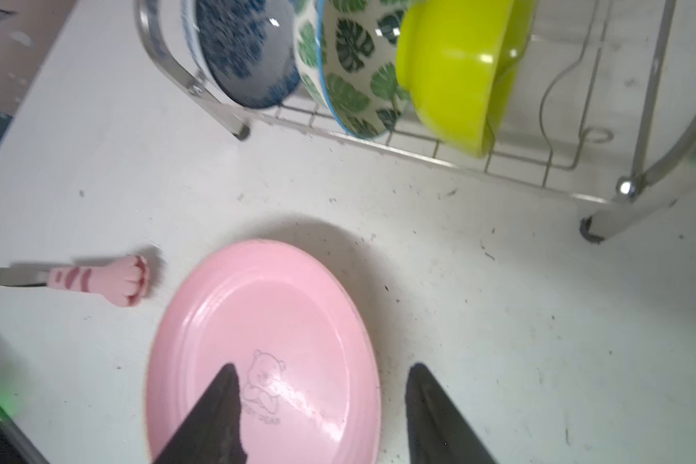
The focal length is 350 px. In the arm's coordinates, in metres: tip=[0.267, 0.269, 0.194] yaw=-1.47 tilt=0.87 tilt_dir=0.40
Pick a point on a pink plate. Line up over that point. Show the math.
Pink plate: pixel (262, 311)
Spot straight below the gripper: (403, 342)
Offset right in the image ≈ -0.116 m
Offset up in the image ≈ 0.021 m
Image right, in the arm's axes = (cos(yaw), sin(yaw)) = (cos(-1.47), sin(-1.47)) = (0.101, -0.995)
Image up, in the arm's axes = (-sin(yaw), cos(yaw)) = (0.995, 0.101)
Move = offset right * image right + offset up * image up = -0.116 * (0.101, -0.995) + 0.021 * (0.995, 0.101) = (0.009, 0.118) m
New position = tip + move = (0.267, 0.269) + (0.009, 0.118) = (0.276, 0.387) m
Length of the move = sqrt(0.009^2 + 0.118^2) = 0.118 m
Lined up already (within 0.02 m)? 0.118 >= 0.02, so no
